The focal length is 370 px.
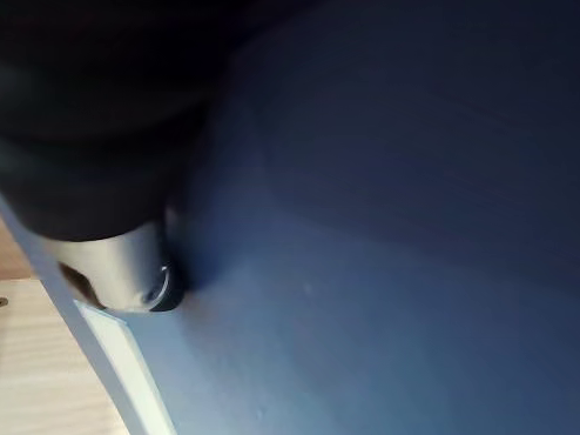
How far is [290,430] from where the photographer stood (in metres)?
0.117

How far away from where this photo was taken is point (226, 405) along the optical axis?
13.9cm

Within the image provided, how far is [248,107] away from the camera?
6.6 cm

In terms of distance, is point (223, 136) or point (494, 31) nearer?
point (494, 31)

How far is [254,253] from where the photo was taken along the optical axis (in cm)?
8.2

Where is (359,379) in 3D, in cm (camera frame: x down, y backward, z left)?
(3.4, -7.6, -1.5)

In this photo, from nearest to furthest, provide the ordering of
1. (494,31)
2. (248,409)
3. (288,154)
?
(494,31) → (288,154) → (248,409)

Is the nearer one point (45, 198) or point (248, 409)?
point (45, 198)

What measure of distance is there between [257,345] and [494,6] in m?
0.086

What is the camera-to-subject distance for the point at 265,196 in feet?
0.234

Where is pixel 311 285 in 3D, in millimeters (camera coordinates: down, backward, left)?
(14, -74, -4)

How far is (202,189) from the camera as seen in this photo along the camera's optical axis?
0.082 metres

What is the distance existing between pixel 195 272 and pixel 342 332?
4.6cm

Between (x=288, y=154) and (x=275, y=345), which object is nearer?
(x=288, y=154)

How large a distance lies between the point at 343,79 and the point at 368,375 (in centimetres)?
5.6

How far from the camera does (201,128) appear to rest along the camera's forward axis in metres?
0.074

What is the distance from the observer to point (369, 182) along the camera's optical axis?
0.188ft

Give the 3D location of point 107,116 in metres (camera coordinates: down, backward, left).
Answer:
(-0.016, -0.060, 0.030)

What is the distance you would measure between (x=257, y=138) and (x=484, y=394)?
2.24 inches

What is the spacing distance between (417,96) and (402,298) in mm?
32

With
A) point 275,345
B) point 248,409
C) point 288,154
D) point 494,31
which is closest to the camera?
point 494,31

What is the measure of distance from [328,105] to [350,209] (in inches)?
0.65

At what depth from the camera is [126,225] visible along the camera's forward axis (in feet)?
0.261
